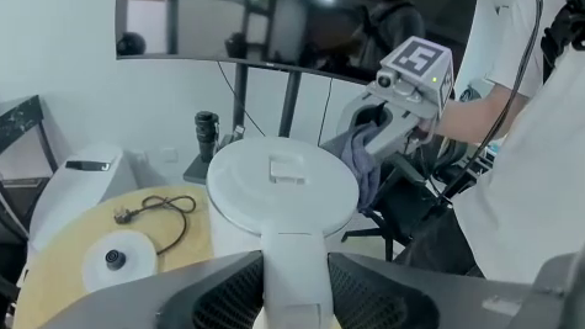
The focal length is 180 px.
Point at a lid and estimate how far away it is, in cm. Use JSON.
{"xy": [265, 179], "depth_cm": 12.5}
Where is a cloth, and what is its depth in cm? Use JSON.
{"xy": [347, 146], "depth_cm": 19.4}
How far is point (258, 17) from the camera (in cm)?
45.6
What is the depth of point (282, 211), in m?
0.114
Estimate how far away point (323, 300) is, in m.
0.085
